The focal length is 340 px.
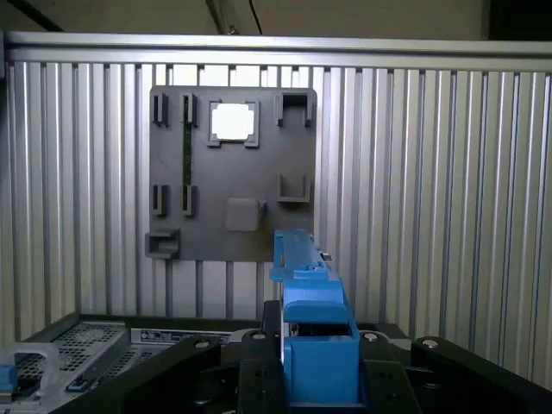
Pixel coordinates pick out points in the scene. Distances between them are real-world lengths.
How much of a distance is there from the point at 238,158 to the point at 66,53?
255 mm

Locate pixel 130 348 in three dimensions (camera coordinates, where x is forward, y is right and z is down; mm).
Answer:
(406, -178, 170)

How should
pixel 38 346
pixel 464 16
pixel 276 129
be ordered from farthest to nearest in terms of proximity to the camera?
pixel 464 16 > pixel 276 129 > pixel 38 346

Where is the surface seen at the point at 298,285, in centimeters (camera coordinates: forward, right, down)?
(10.5, 0.7, 2.4)

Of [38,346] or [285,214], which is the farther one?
[285,214]

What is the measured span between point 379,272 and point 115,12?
1352 millimetres

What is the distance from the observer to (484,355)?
17.45 inches

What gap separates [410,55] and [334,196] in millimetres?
203

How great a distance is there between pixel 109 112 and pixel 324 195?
0.293 m

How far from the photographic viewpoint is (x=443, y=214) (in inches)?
16.98

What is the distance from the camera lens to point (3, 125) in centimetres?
42.7

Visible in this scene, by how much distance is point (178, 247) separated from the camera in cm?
42.6

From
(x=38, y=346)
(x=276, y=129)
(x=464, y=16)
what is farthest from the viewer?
(x=464, y=16)

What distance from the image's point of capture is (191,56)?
1.386 ft

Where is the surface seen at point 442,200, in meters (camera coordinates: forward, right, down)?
(0.430, 0.211, -0.011)

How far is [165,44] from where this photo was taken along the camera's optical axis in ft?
1.382

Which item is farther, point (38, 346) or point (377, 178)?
point (377, 178)

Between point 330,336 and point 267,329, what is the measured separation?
0.021 meters

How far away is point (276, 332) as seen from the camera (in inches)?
4.18

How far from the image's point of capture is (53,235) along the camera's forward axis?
1.423 feet

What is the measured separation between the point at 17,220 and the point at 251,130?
0.325 meters

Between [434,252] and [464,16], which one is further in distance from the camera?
[464,16]

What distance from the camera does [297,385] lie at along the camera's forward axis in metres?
0.090
